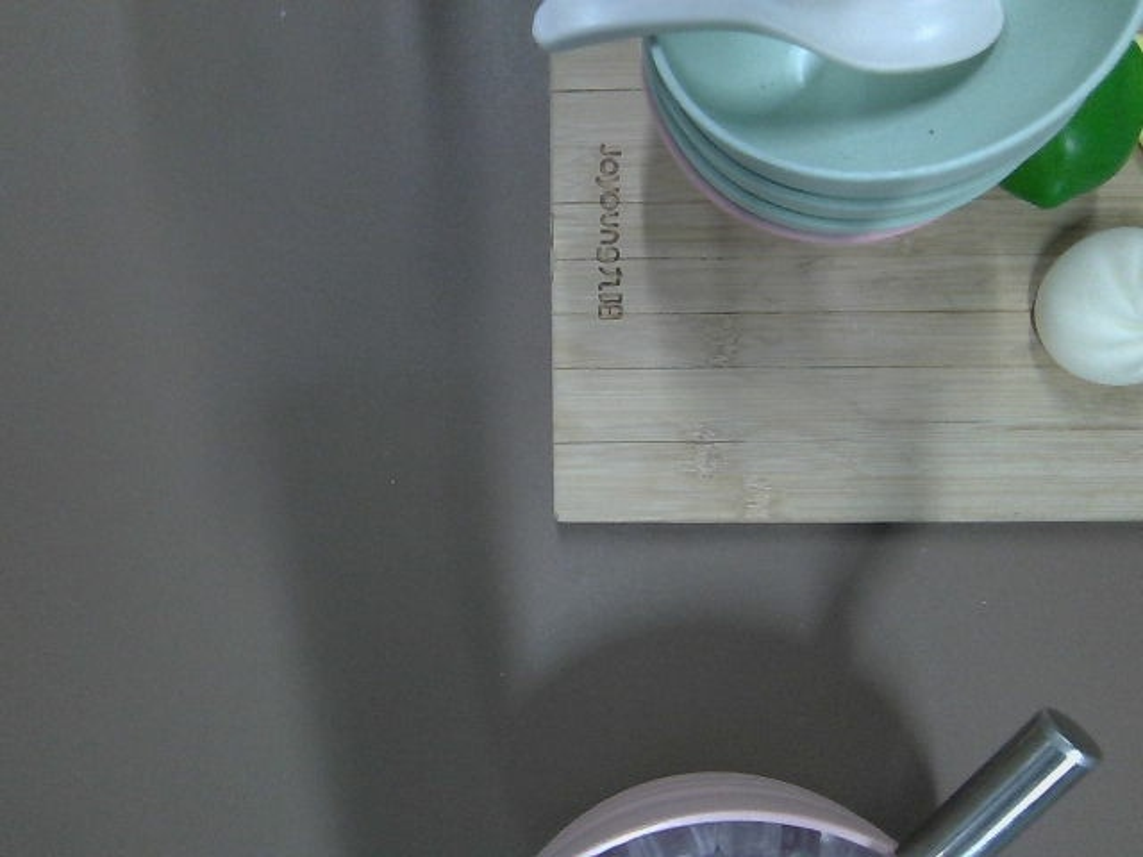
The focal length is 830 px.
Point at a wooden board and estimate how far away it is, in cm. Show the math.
Position in the image: (756, 375)
Edge pixels: (552, 282), (1036, 282)
Size in pixels = 1036 - 552 = 484 px
Real size: about 19.6 cm
Distance = focal length * real size / size in pixels = 830 * 19.6 / 484 = 33.6 cm
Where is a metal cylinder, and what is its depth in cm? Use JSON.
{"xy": [1049, 754], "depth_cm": 22.7}
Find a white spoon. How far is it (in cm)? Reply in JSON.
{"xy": [863, 34], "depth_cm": 26.2}
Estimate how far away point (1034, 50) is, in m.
0.248
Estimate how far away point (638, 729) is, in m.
0.360
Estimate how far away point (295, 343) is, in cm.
35.7
